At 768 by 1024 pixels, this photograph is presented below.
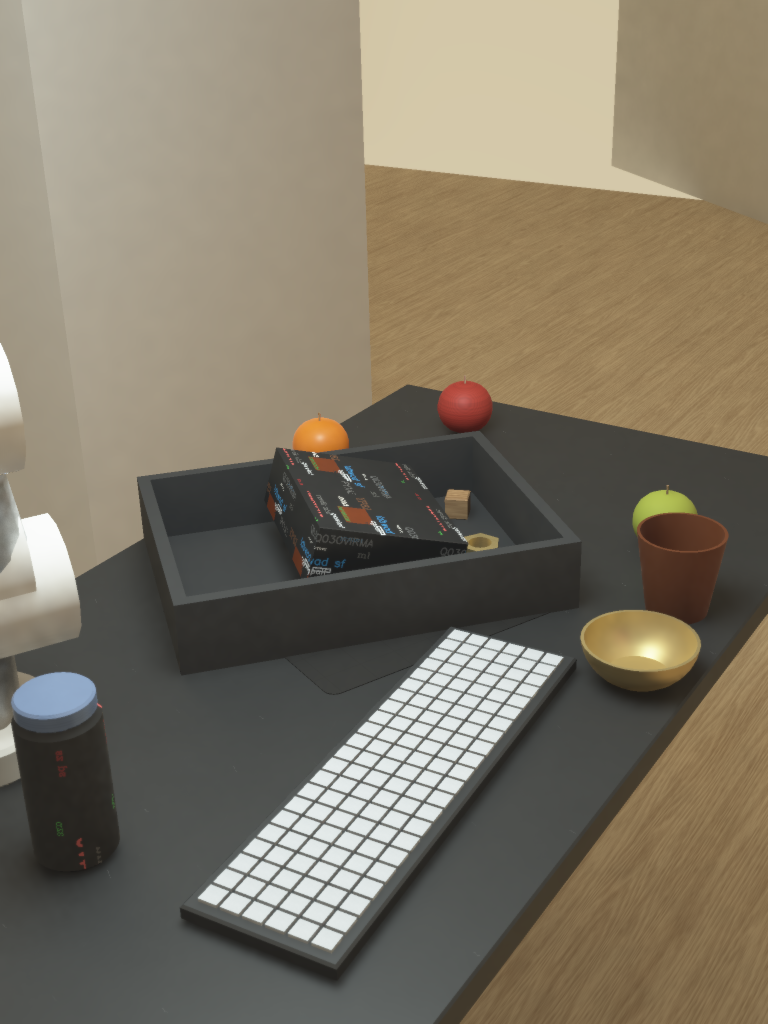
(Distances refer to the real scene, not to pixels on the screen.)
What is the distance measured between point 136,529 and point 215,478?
874 mm

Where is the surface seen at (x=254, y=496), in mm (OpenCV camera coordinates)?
(-146, -17, 1521)

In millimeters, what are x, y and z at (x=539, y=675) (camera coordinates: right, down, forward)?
(140, 147, 1210)

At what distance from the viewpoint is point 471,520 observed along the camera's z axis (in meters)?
1.53

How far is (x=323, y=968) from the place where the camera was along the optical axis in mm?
909

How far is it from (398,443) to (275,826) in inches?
24.39

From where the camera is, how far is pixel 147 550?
58.49 inches

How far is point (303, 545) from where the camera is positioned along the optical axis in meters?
1.33

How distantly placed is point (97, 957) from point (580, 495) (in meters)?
0.85

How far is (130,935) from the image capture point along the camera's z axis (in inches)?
37.58

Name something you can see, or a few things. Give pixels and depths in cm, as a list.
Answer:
- jar (65,771): 97.0 cm
- bowl (640,648): 126.3 cm

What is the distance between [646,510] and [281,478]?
1.276 feet

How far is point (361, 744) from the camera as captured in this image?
1123mm

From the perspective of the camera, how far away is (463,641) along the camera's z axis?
49.94 inches

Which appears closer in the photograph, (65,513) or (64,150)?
(64,150)

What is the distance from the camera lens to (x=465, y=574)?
1298 mm

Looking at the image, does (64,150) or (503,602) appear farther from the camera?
(64,150)

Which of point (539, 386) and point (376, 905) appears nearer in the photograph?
point (376, 905)
